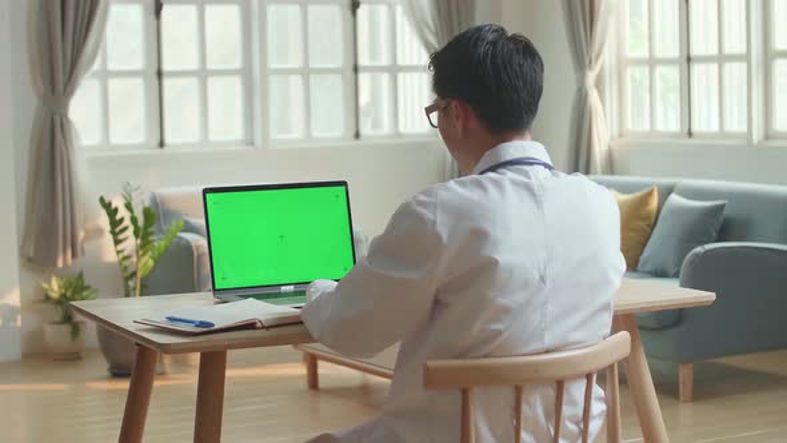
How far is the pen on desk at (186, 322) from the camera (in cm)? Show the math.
Edges: (165, 318), (214, 326)
Actual span: about 10.4 cm
Span in pixels = sqrt((214 - 165)^2 + (326 - 318)^2) = 50 px
Focal length: about 1370 px
Distance from the camera = focal length * actual span / span in pixels = 1370 * 10.4 / 50 = 285.0 cm
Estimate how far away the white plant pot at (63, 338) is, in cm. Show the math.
Edges: (44, 340), (83, 340)
Actual span: about 20.9 cm
Span in pixels = 83 - 44 = 39 px
Distance from the camera = focal length * actual span / span in pixels = 1370 * 20.9 / 39 = 734.2 cm
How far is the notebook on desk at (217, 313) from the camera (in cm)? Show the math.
Edges: (138, 324), (297, 308)
Actual span: about 34.1 cm
Span in pixels = sqrt((297 - 138)^2 + (324 - 308)^2) = 160 px
Distance from the camera = focal length * actual span / span in pixels = 1370 * 34.1 / 160 = 292.0 cm
